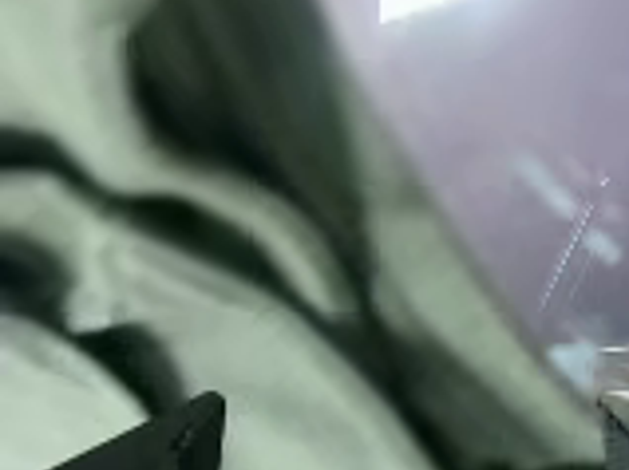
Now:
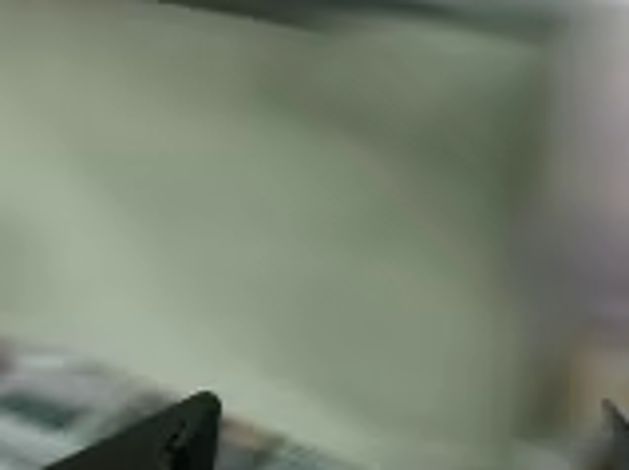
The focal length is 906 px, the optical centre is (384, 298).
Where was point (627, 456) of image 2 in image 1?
on the gripper
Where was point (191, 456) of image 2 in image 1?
on the gripper
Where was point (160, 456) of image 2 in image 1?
on the gripper
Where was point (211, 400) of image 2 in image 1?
on the gripper
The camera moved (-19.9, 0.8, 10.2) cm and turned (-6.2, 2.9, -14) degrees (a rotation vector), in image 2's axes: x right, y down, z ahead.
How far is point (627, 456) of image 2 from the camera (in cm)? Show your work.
Same point in image 1: it moves with the camera, so can't triangulate
Depth by eye ≈ 18.0 cm
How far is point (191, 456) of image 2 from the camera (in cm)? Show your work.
Same point in image 1: it moves with the camera, so can't triangulate
Depth by eye ≈ 17.6 cm
